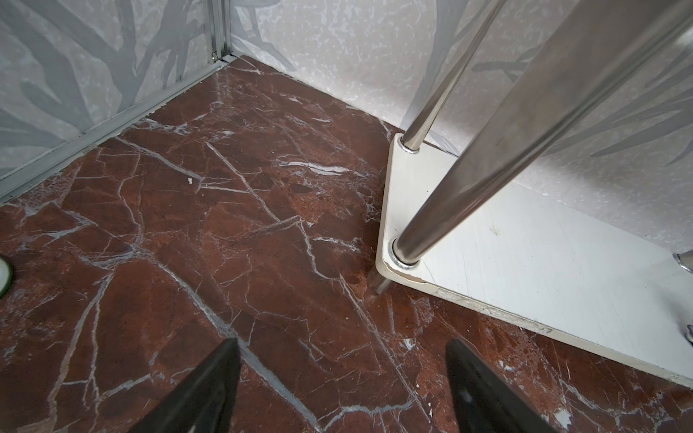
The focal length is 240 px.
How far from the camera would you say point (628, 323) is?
254 millimetres

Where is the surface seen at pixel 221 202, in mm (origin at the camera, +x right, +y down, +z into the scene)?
(-133, -13, 263)

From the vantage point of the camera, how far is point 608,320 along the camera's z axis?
248mm

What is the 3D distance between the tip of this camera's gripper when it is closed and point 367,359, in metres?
0.145

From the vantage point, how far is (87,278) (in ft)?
0.624

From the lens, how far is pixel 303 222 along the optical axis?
11.06 inches

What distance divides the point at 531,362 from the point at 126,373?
0.375 m

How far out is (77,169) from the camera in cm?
23.6

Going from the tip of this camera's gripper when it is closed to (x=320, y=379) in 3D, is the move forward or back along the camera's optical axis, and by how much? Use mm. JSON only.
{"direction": "forward", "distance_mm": 105}

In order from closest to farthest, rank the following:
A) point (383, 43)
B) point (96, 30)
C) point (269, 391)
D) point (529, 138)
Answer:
point (529, 138), point (269, 391), point (96, 30), point (383, 43)

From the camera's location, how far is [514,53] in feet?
1.264

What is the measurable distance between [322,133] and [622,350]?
0.415 m

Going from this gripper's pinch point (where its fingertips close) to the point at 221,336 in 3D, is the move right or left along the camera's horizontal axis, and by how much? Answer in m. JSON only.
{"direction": "left", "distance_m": 0.100}

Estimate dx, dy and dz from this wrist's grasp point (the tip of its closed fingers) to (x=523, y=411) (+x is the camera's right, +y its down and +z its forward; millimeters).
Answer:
(45, -4, -34)

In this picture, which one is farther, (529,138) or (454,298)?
(454,298)

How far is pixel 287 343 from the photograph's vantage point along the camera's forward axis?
207 millimetres

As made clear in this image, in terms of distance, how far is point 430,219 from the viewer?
6.69 inches

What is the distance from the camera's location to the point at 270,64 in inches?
19.08

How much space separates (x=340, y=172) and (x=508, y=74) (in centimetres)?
32.8

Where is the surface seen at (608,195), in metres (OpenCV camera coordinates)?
(0.537, -0.037, 0.493)

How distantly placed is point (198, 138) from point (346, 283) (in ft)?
0.811

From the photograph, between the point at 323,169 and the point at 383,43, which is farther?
the point at 383,43

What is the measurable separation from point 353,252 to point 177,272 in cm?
17.0

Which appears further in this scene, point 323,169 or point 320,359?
point 323,169

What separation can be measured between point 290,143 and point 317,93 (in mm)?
151

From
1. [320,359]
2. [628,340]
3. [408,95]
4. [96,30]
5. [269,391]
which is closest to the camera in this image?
[269,391]

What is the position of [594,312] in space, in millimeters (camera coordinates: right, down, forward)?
(256, 94, 248)
